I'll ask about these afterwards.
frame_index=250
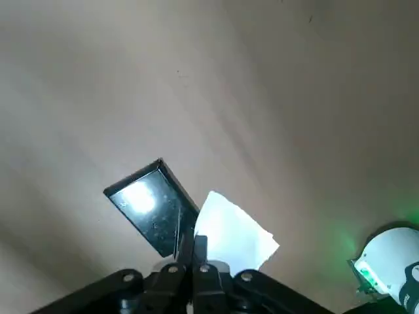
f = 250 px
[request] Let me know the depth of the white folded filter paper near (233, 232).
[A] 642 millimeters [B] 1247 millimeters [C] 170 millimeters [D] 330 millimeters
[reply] C
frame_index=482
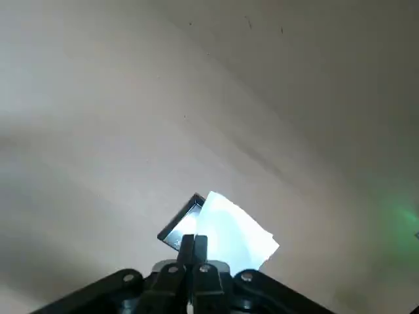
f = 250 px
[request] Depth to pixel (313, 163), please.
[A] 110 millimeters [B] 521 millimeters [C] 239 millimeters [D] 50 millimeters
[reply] B
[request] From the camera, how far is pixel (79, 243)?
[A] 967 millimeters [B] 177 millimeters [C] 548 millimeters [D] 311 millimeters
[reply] C
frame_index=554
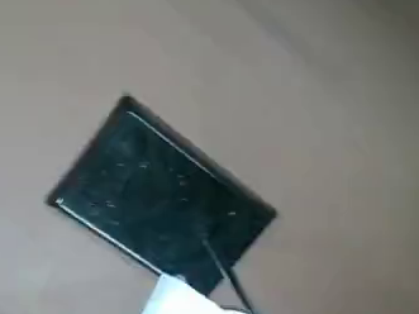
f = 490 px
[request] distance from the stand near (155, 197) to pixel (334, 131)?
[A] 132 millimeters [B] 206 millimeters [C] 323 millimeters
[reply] B
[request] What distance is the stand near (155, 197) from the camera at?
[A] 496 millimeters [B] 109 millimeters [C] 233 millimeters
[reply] A
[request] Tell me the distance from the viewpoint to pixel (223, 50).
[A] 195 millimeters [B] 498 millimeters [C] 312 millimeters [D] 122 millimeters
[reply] B
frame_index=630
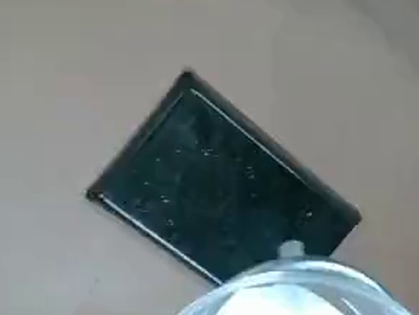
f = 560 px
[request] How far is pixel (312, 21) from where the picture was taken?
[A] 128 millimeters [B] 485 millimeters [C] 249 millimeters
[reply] B
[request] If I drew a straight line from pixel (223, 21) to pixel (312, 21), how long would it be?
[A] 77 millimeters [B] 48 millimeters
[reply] A
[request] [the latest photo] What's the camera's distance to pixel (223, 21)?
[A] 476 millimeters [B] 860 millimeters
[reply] A
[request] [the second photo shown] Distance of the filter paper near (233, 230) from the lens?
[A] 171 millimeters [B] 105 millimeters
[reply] A
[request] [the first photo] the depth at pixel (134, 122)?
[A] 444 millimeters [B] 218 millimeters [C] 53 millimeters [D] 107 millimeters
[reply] A
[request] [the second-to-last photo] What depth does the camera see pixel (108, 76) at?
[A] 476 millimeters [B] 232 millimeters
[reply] A
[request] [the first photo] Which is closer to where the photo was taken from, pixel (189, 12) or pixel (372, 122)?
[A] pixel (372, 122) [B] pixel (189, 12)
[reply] B
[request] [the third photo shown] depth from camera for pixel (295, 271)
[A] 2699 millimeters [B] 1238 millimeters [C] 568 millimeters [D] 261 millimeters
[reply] C
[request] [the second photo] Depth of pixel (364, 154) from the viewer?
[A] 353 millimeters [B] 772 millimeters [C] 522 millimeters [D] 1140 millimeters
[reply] C
